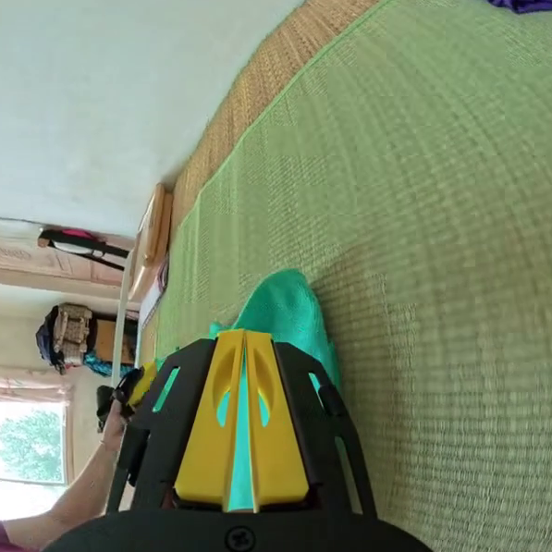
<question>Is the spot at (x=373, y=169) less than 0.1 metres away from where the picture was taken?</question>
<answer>no</answer>
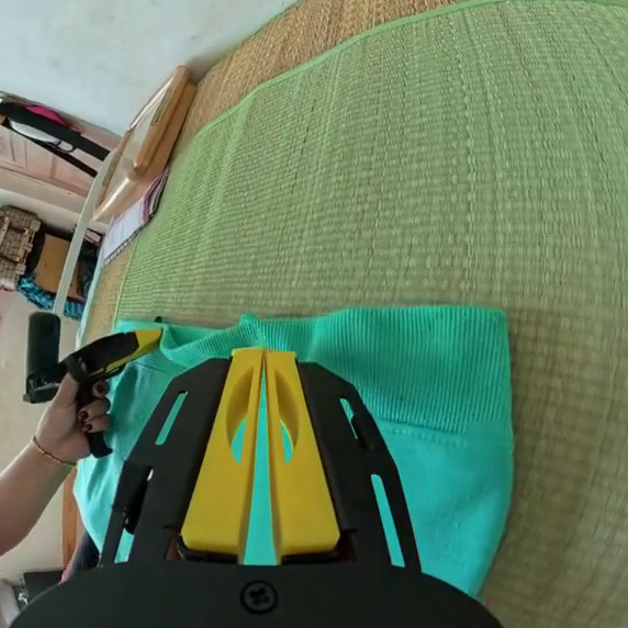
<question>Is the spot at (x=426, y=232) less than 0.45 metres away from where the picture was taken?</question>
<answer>yes</answer>
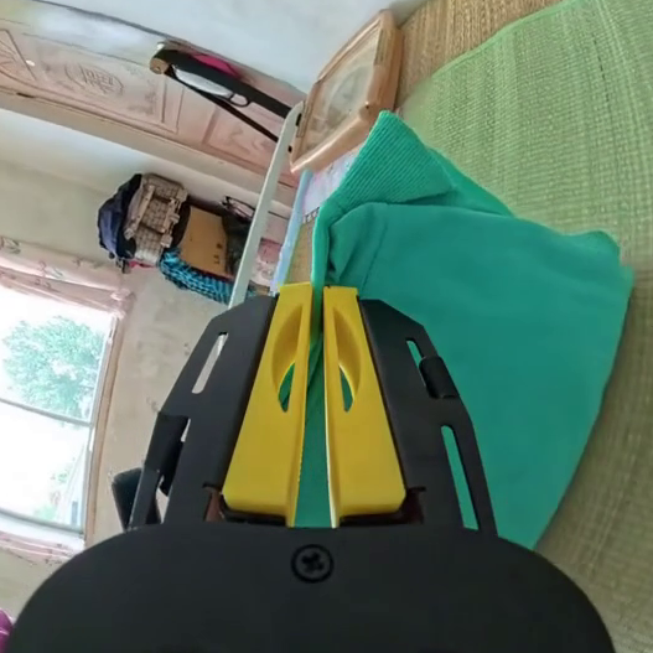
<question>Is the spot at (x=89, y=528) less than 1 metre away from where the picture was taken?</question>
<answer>no</answer>
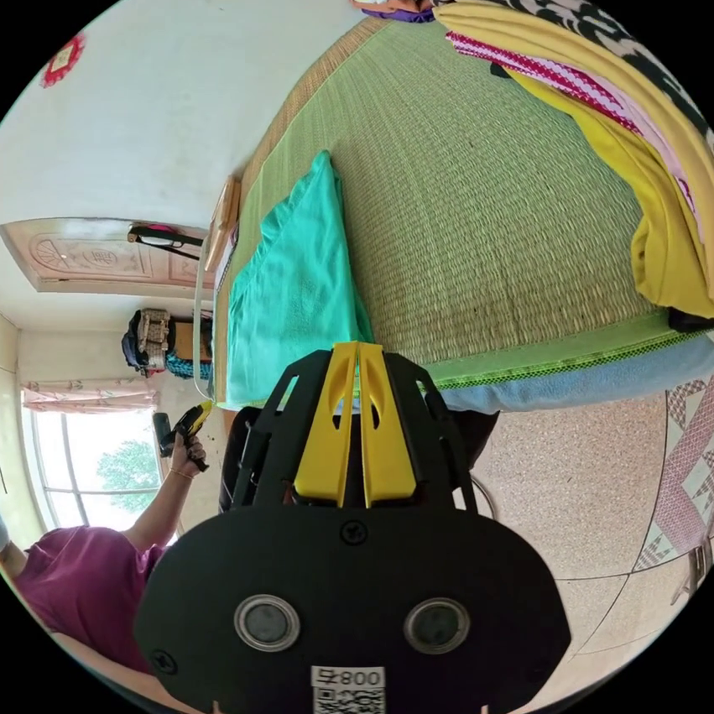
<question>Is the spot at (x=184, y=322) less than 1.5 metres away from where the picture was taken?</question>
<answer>no</answer>
